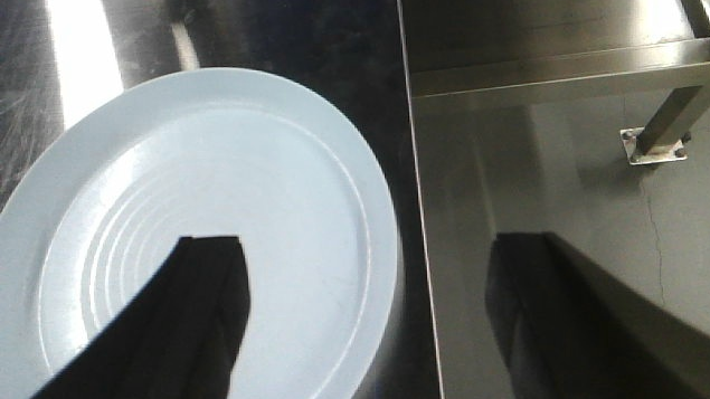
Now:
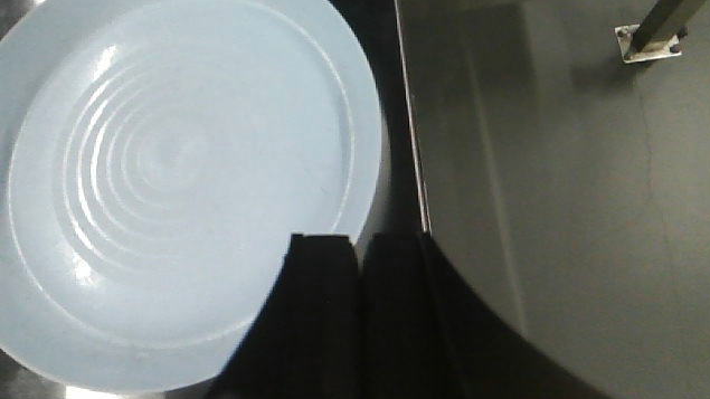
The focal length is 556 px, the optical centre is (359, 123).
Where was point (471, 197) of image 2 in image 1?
[479, 295]
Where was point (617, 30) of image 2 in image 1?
[622, 133]
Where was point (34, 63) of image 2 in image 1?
[74, 169]
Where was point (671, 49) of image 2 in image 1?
[676, 153]
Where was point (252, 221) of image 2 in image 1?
[268, 331]
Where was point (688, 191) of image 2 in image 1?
[701, 297]
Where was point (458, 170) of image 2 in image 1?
[467, 266]
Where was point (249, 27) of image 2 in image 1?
[276, 141]
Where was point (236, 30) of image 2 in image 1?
[263, 144]
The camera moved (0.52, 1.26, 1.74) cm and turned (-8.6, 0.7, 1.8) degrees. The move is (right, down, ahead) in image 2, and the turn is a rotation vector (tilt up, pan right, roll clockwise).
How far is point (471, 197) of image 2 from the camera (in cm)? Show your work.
Match in image 1: (479, 295)
Lens distortion: small
With the camera's turn undone = (479, 295) rotated by (8.6, -0.7, -1.8) degrees = (472, 203)
Disparity in y = 203 - 197 = 6 px, too small to triangulate
Depth ≈ 101.8 cm
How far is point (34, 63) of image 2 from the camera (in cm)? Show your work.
Match in image 1: (74, 169)
Lens distortion: small
With the camera's turn undone = (74, 169) rotated by (8.6, -0.7, -1.8) degrees = (66, 95)
Disparity in x = 66 - 34 = 32 px
Pixels from centre = 66 - 359 = -293 px
Depth = (focal length × move right - pixels from centre × move ahead) / disparity = (556 × 0.52 - (-293) × 1.74) / 32 = (289.12 - (-509.82)) / 32 = 798.94 / 32 = 25.0 cm
